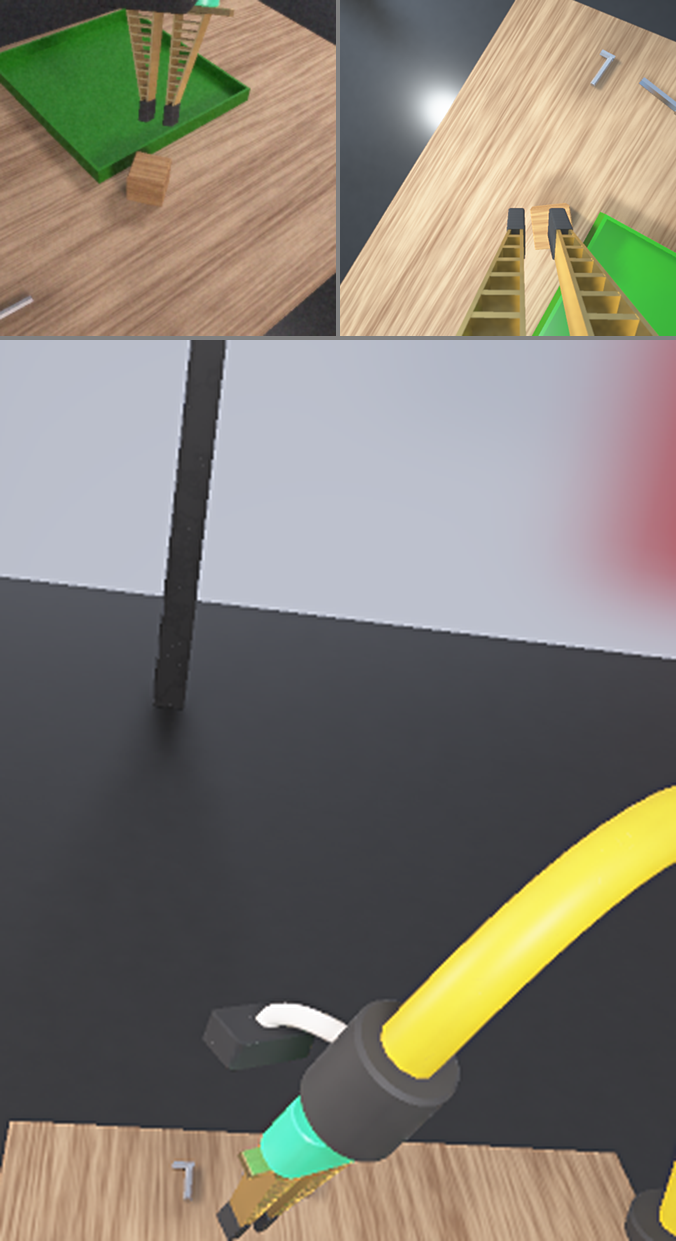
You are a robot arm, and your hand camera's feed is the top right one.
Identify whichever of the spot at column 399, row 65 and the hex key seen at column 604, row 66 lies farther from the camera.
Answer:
The spot at column 399, row 65
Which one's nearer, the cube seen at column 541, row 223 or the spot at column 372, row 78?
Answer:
The cube seen at column 541, row 223
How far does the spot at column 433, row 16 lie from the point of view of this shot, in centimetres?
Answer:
109.4 cm
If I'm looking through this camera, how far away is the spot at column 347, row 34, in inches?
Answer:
46.8 in
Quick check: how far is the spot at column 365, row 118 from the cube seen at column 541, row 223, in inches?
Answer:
49.3 in
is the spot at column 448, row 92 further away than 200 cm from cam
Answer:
No
